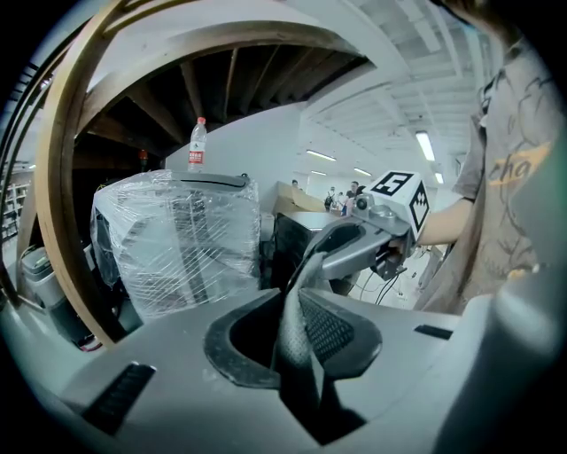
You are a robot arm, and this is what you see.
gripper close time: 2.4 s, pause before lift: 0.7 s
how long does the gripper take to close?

the gripper takes 2.4 s to close.

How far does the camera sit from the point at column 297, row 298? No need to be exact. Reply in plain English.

The camera is 11 cm from the point at column 297, row 298.

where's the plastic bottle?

it's standing on top of the things wrapped in clear plastic.

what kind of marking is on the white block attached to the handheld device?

black and white square tag patterns

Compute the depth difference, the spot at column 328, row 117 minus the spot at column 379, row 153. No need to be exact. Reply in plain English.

Depth difference is -111 cm.

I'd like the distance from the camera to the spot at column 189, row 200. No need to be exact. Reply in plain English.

That's 37 cm.

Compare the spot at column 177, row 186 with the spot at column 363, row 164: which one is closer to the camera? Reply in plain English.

I'd say the spot at column 177, row 186.

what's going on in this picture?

a fisheye view from a gripper shows a person holding another device with tags on it, in a bright room with a wooden staircase and a plastic-wrapped stack.

